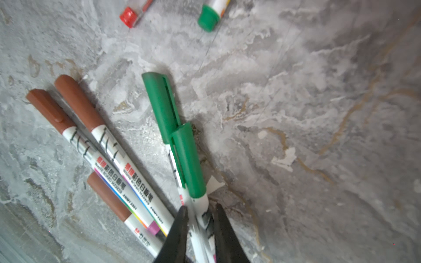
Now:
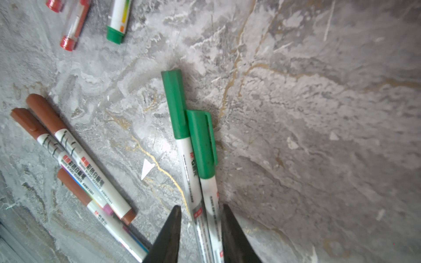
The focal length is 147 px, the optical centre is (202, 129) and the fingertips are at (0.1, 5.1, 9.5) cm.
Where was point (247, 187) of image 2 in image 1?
[345, 226]
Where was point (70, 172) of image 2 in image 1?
[106, 179]
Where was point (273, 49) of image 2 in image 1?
out of view
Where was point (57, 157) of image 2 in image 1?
[90, 159]
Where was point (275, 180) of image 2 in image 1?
[385, 223]
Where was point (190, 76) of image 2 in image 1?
[302, 89]
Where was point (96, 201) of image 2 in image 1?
[140, 218]
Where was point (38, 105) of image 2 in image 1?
[71, 90]
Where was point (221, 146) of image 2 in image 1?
[324, 177]
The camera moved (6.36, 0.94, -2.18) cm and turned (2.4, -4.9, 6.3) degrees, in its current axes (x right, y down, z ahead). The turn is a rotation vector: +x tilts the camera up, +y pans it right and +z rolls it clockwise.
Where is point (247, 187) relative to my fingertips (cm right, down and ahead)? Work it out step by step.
Match in image 1: (345, 226)
Lens distortion: small
With the camera's turn undone = (345, 226) rotated by (-2.4, 4.9, -6.3) degrees = (389, 226)
Disparity in x = 389 - 247 = 142 px
Pixels from centre = 389 - 202 = 187 px
Depth = (focal length · move right - pixels from centre · move ahead) / disparity = (147 · 6.36 - 187 · (-2.18)) / 142 = (934.92 - (-407.66)) / 142 = 1342.58 / 142 = 9.5 cm
Right of the camera ≈ 2.9 cm
Down from the camera ≈ 3.5 cm
Offset = (right, down, depth) - fingertips = (2.9, 3.5, 9.5) - (0.1, 5.1, 9.5) = (2.8, -1.6, 0.0) cm
Would closing now pinch that exact spot? maybe
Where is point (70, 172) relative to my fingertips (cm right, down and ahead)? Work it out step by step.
Match in image 1: (106, 179)
Lens distortion: small
With the camera's turn undone = (106, 179) rotated by (-2.4, 4.9, -6.3) degrees = (128, 193)
Disparity in x = 128 - 70 = 58 px
Pixels from centre = 128 - 202 = -74 px
Depth = (focal length · move right - pixels from centre · move ahead) / disparity = (147 · 6.36 - (-74) · (-2.18)) / 58 = (934.92 - 161.32) / 58 = 773.6 / 58 = 13.3 cm
Right of the camera ≈ -12.0 cm
Down from the camera ≈ 3.6 cm
Offset = (right, down, depth) - fingertips = (-12.0, 3.6, 13.3) - (0.1, 5.1, 9.5) = (-12.1, -1.5, 3.8) cm
Would closing now pinch that exact spot? no
